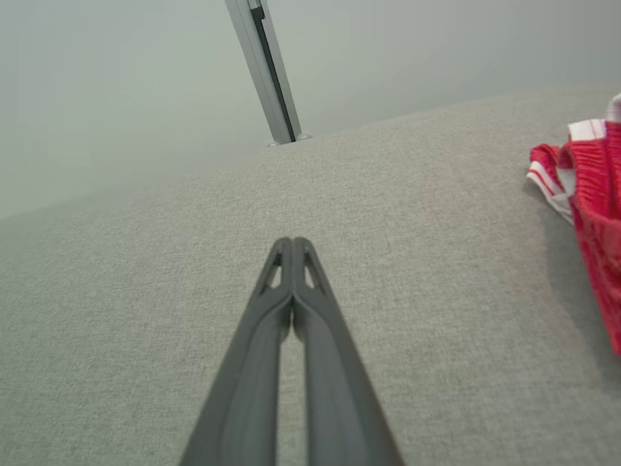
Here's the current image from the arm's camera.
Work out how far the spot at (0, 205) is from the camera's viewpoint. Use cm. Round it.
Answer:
81 centimeters
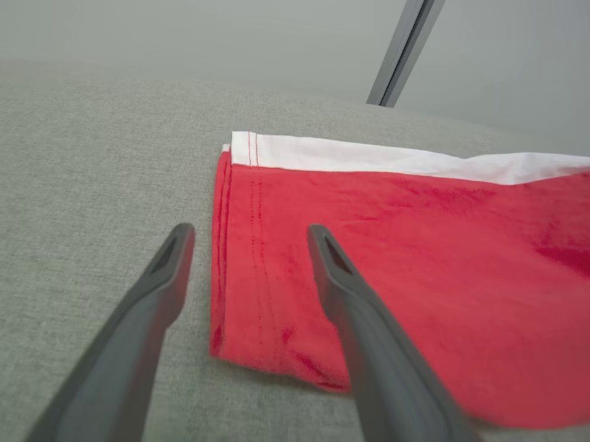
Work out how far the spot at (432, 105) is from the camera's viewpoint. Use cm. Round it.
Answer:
66 centimeters
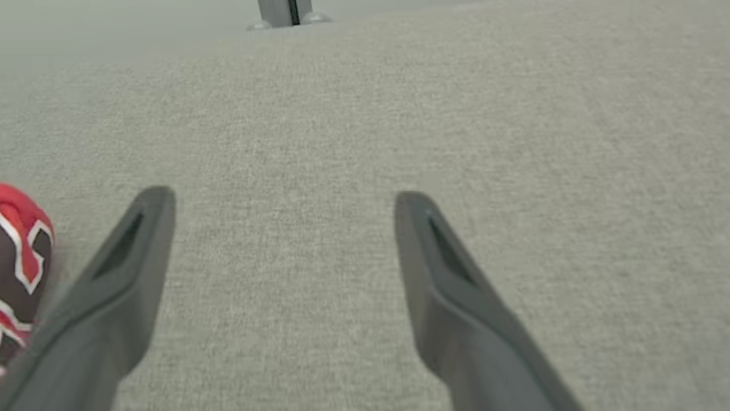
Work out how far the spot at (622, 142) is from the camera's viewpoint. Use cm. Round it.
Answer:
24 centimeters
